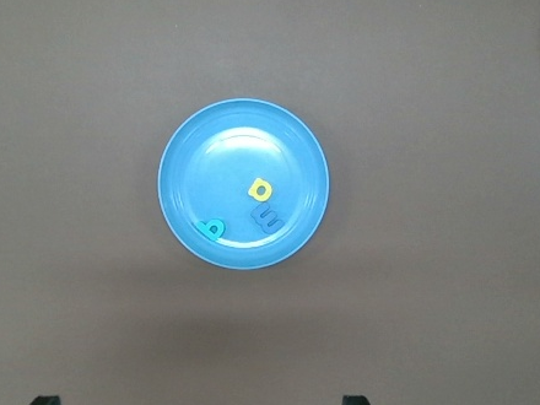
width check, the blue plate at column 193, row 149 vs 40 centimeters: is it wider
Nope.

